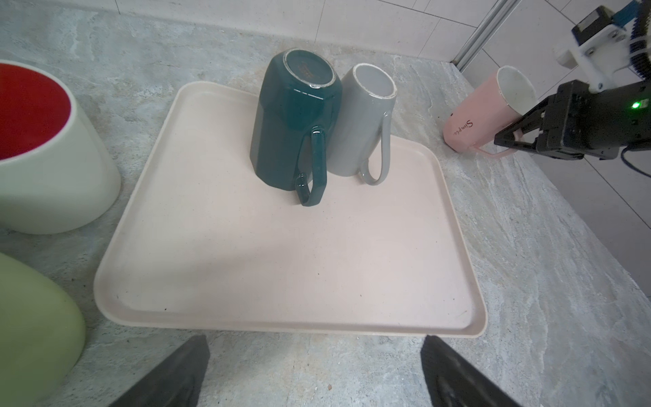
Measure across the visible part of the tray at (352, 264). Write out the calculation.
Actual size ≈ 39.0 cm
Edge pixels: (128, 202), (455, 215)
Size in pixels = sqrt((455 - 128)^2 + (215 - 202)^2) = 327 px
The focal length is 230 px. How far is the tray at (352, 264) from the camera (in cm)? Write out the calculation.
Distance from the camera = focal length * actual size / size in pixels = 230 * 39.0 / 327 = 27.4 cm
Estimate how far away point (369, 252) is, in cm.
26.4
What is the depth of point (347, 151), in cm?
27.3
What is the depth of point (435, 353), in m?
0.083
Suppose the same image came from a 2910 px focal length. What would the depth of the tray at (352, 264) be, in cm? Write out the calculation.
Distance from the camera = focal length * actual size / size in pixels = 2910 * 39.0 / 327 = 347.1 cm
